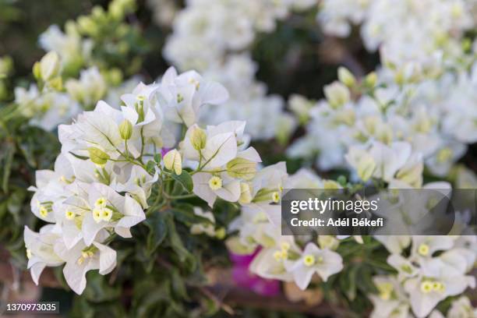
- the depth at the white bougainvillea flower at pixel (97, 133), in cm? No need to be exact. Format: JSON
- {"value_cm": 52}
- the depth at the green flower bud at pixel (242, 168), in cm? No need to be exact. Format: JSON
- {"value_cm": 53}
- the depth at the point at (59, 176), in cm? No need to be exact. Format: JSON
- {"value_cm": 56}
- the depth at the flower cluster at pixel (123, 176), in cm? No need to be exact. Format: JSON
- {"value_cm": 54}
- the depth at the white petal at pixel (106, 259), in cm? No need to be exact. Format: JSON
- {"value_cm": 54}
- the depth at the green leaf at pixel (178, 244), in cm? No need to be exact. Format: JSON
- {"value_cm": 60}
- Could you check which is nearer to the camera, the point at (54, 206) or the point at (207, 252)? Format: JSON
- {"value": "point at (54, 206)"}
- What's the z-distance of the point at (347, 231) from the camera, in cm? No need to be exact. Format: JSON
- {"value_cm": 60}
